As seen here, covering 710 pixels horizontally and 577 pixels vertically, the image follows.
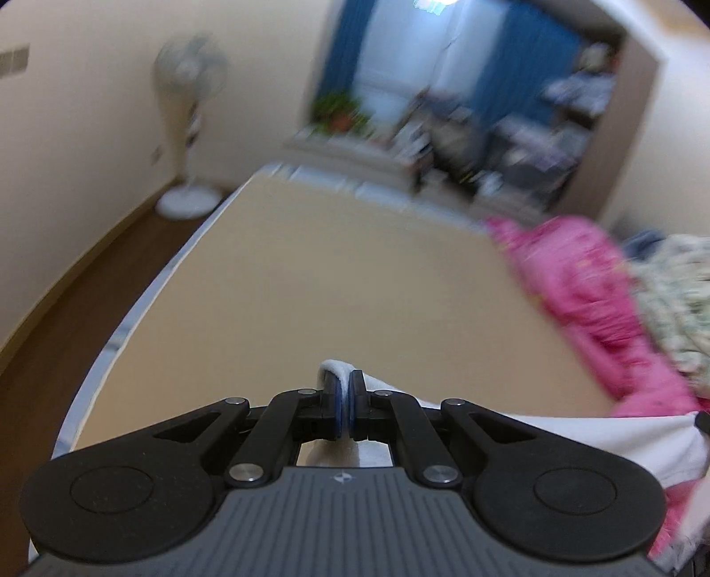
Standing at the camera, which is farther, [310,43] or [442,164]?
[442,164]

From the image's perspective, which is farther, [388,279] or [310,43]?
[310,43]

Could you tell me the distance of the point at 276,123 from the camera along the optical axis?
1909mm

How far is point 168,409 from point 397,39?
301.4 cm

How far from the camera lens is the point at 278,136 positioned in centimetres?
197.0

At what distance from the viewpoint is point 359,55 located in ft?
6.859

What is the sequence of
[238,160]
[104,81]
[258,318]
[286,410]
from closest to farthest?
[286,410] → [258,318] → [104,81] → [238,160]

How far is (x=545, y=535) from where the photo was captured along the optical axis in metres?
0.041

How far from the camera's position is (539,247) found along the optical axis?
4.495 feet

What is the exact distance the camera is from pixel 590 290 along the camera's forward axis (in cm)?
109.5

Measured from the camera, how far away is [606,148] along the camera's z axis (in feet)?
5.516

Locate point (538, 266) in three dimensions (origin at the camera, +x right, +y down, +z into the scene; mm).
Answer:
(884, -199, 1299)

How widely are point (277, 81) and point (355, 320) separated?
173.2cm

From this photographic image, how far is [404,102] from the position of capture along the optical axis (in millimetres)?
2419

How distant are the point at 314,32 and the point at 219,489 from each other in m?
2.255

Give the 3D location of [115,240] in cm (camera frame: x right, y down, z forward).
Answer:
(-140.0, -45.1, 176.3)

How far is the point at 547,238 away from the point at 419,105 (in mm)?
1450

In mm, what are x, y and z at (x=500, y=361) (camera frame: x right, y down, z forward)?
(473, 145, 898)

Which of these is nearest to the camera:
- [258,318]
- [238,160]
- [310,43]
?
[258,318]

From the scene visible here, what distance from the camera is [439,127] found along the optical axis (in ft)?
6.661

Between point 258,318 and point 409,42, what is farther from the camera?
point 409,42

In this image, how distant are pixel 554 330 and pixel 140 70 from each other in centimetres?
228.8

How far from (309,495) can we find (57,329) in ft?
5.944
